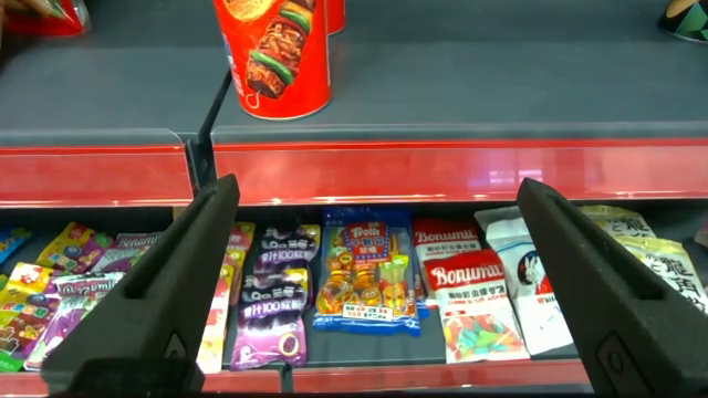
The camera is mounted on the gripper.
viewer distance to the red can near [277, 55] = 21.2 cm
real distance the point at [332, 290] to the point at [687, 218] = 70.0 cm
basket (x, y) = not in view
